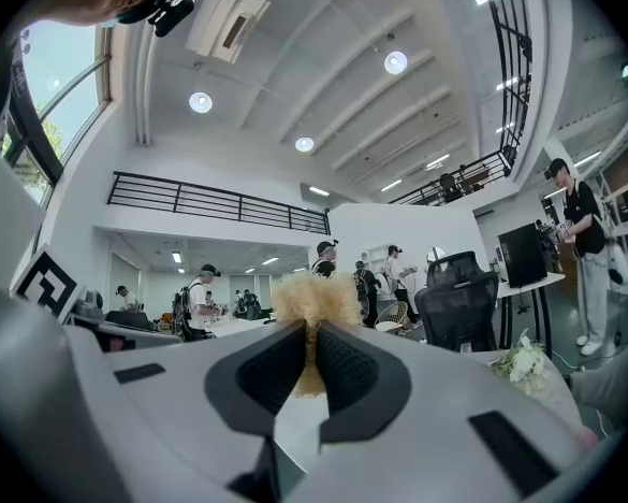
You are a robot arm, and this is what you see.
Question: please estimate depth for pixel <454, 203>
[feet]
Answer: 12 feet.

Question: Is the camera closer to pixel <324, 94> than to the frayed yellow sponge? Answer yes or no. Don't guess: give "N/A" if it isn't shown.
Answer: No.

